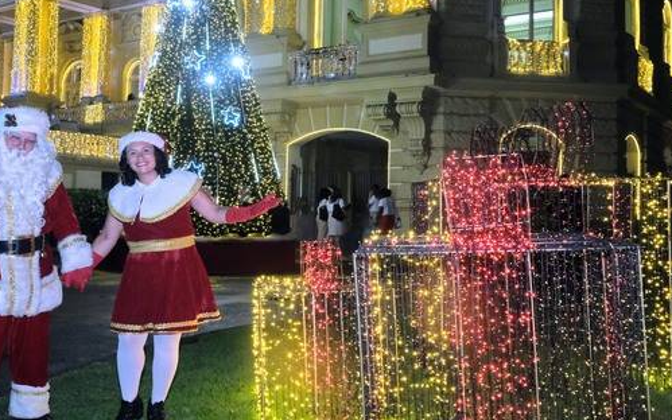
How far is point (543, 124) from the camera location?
11074 mm

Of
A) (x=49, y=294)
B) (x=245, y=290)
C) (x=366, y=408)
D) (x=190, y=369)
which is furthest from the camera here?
(x=245, y=290)

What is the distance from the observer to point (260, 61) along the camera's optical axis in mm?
17969

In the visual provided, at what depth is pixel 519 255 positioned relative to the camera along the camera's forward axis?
4.19m

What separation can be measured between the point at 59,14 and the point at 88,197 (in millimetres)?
17108

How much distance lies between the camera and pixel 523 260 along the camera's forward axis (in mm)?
4593

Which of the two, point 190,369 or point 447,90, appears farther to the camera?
point 447,90

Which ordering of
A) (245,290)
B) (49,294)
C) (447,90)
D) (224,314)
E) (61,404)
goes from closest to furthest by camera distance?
(49,294) → (61,404) → (224,314) → (245,290) → (447,90)

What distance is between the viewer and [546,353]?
4882 millimetres

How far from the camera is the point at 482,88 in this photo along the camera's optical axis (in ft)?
53.3

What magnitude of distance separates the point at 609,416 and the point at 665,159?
18.7 metres

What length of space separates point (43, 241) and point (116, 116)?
78.3ft

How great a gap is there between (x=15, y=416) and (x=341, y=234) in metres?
12.0

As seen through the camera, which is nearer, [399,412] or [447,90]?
[399,412]

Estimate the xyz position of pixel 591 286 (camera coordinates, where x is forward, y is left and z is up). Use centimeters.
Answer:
(509, -158, -47)

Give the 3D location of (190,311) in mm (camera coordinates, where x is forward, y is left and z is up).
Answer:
(5071, 932, -650)

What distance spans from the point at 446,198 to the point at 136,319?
2064mm

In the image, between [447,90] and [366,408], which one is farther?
[447,90]

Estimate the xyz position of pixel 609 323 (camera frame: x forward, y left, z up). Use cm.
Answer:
(458, -152, -63)

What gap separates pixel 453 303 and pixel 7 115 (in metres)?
3.00

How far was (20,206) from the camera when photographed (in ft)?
16.0

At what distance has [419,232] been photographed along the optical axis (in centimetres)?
777

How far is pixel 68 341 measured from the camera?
27.9 ft
